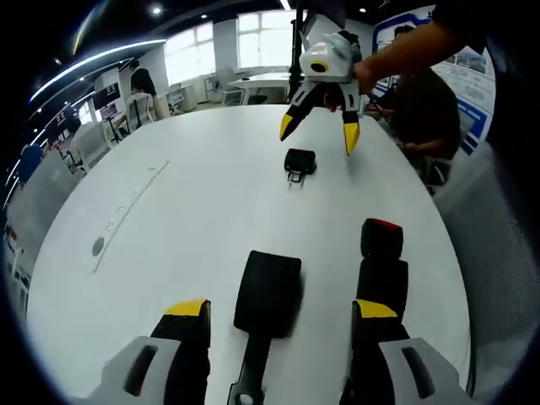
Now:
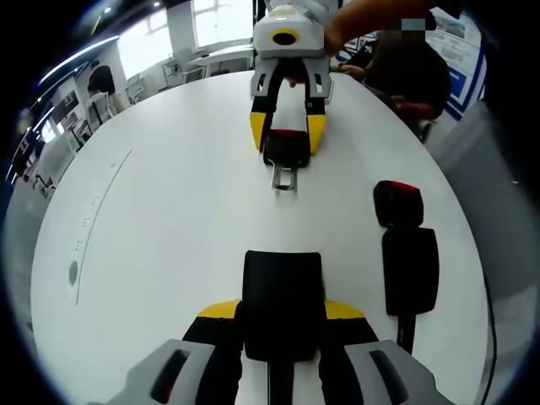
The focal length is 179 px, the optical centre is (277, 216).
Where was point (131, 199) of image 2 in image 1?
[166, 199]
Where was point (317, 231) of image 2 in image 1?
[308, 251]
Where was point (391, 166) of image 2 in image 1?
[387, 207]
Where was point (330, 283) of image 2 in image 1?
[309, 291]
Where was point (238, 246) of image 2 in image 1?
[246, 251]
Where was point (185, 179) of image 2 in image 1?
[215, 193]
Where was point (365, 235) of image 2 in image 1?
[348, 260]
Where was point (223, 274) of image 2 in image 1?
[230, 269]
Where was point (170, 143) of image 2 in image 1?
[206, 161]
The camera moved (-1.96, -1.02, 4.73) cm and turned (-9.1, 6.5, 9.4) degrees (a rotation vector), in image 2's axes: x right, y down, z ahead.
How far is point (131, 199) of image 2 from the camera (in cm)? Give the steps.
Match in image 1: (166, 199)
Lens distortion: too large to triangulate
Estimated depth ~ 18.2 cm
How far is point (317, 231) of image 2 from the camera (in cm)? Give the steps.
Match in image 1: (308, 251)
Lens distortion: small
Without the rotation = (308, 251) rotated by (9.1, -6.5, -9.4) degrees = (290, 218)
Parallax in x = 290 - 317 = -27 px
Pixels from centre = 290 - 277 = 13 px
Depth = (focal length * move right - pixels from centre * move ahead) / parallax = (179 * (-1.96) - 13 * 4.73) / (-27) = (-350.84 - 61.49) / (-27) = -412.33 / (-27) = 15.3 cm
